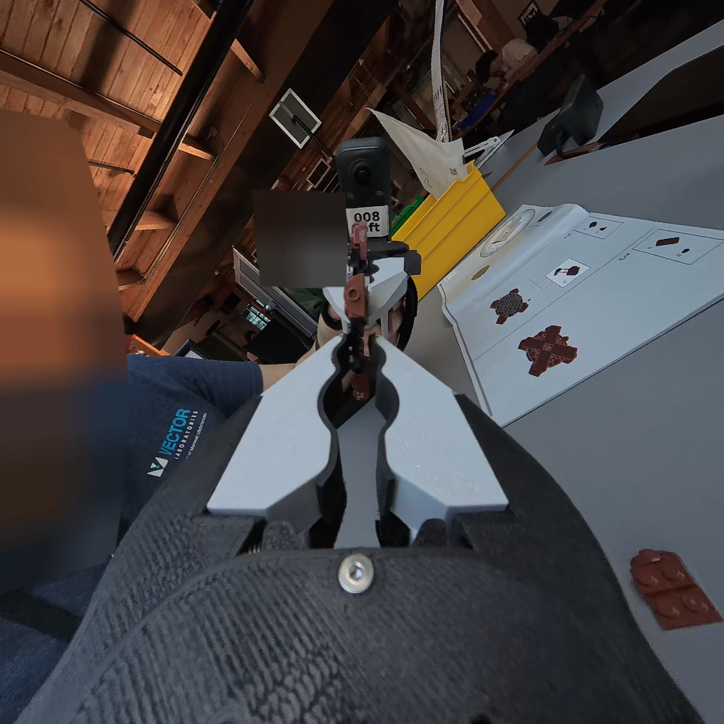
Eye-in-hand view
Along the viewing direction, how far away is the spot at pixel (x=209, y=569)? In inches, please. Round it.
The camera is 2 inches from the spot at pixel (x=209, y=569).
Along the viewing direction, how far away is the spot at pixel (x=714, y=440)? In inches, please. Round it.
The camera is 5 inches from the spot at pixel (x=714, y=440).
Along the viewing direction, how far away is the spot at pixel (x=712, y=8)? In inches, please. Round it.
The camera is 67 inches from the spot at pixel (x=712, y=8).
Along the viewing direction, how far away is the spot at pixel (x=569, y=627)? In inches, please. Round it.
The camera is 2 inches from the spot at pixel (x=569, y=627).
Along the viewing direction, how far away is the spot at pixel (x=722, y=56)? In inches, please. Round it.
The camera is 12 inches from the spot at pixel (x=722, y=56).
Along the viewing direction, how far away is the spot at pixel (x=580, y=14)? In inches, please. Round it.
The camera is 68 inches from the spot at pixel (x=580, y=14).
